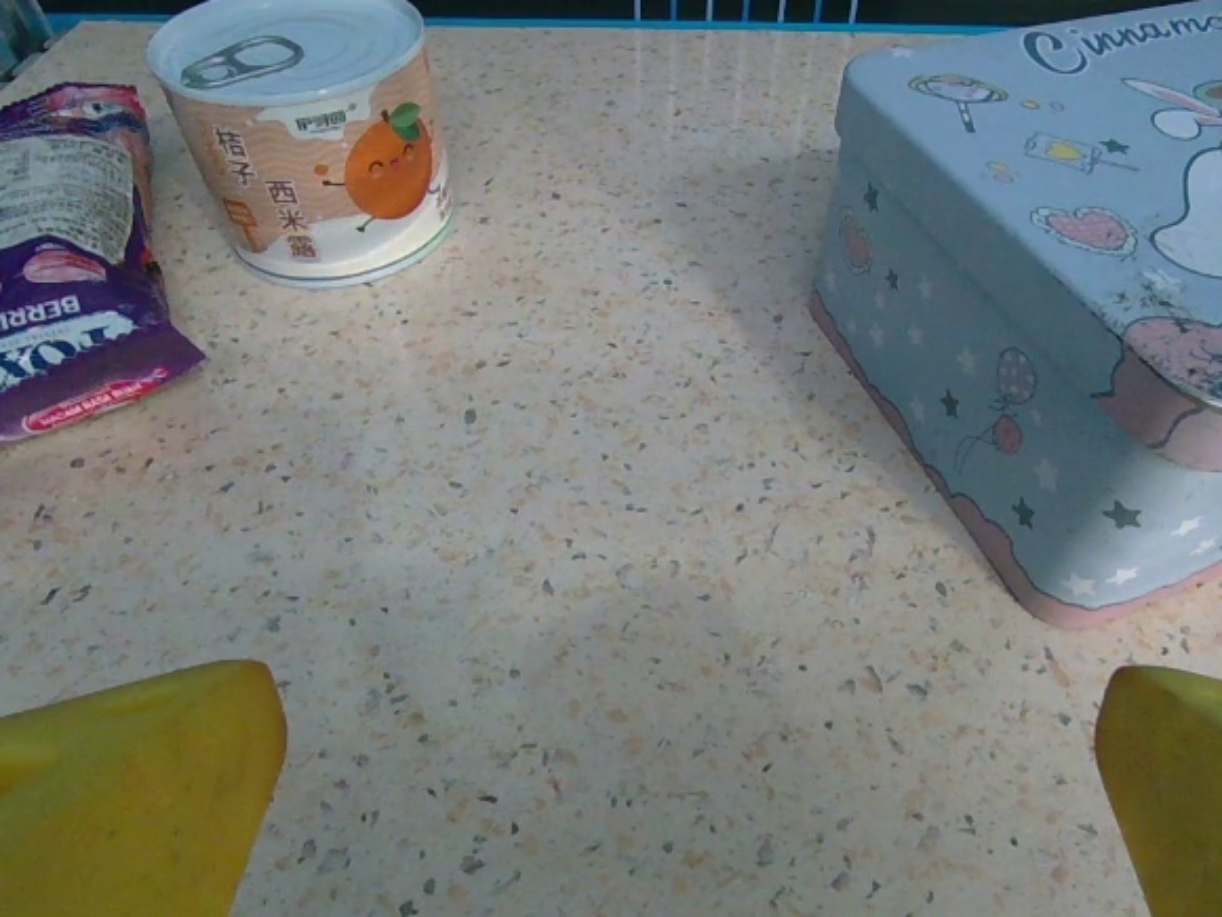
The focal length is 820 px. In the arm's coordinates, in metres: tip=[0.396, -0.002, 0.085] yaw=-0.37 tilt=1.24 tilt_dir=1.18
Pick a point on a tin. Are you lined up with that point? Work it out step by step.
Tin: pixel (1096, 329)
Spot straight below the gripper: (668, 887)
Offset right in the image ~ 0.072 m
Offset up in the image ~ 0.070 m
Image right, in the arm's axes = (cos(yaw), sin(yaw)) = (cos(-0.37), sin(-0.37)) = (0.932, -0.362)
Image up, in the arm's axes = (-sin(yaw), cos(yaw)) = (0.362, 0.932)
Move = offset right * image right + offset up * image up = 0.072 * (0.932, -0.362) + 0.070 * (0.362, 0.932) = (0.092, 0.039) m
New position = tip + move = (0.396, -0.002) + (0.092, 0.039) = (0.488, 0.037) m
Distance to move = sqrt(0.092**2 + 0.039**2) = 0.100 m
Lined up (within 0.02 m)? 0.100 >= 0.02, so no
